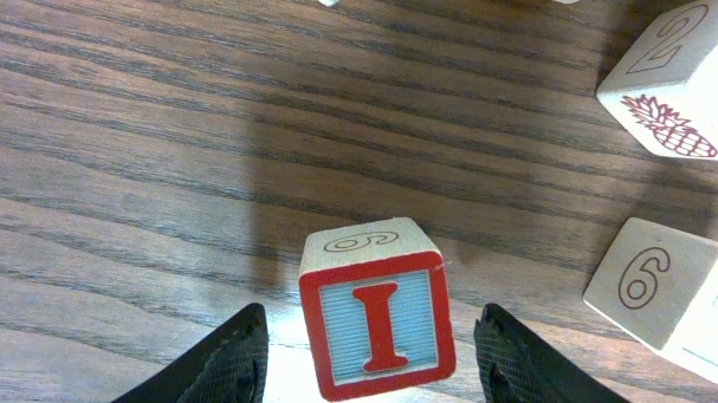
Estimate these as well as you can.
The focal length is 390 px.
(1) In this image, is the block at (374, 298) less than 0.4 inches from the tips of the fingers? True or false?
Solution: false
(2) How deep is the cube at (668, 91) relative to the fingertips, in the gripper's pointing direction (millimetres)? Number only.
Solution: 15
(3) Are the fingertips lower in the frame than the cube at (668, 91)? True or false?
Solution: true
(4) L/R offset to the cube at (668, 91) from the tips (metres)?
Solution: right 0.067
